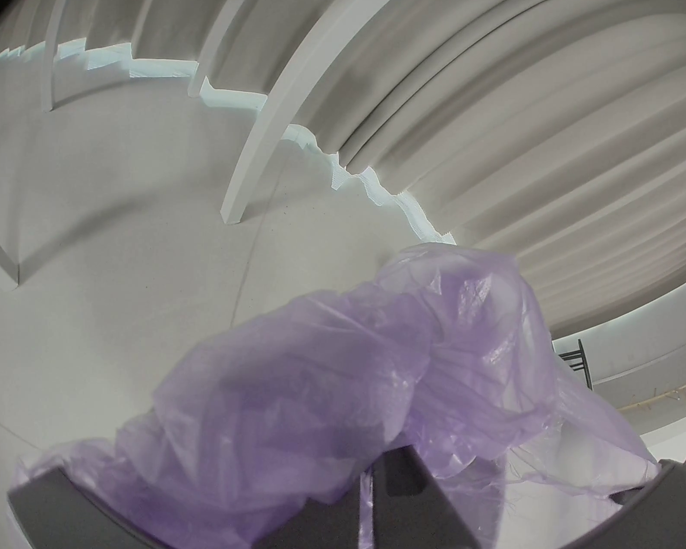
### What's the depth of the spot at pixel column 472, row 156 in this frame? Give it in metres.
About 0.579 metres from the camera.

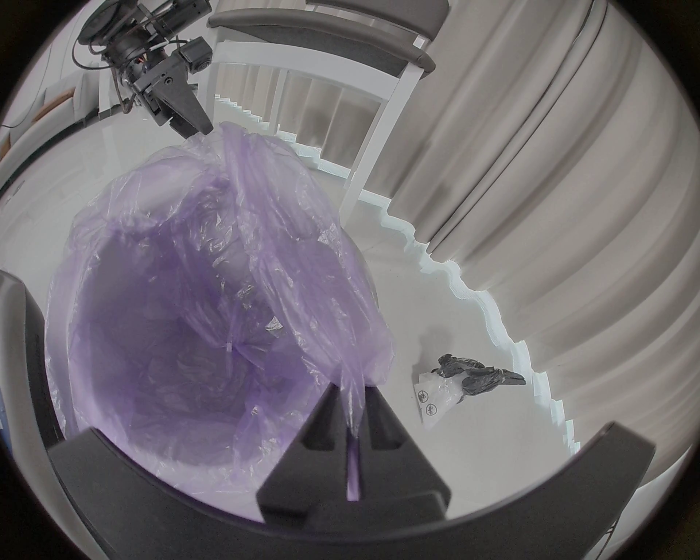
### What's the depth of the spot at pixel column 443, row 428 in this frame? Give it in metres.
About 0.313 metres from the camera.

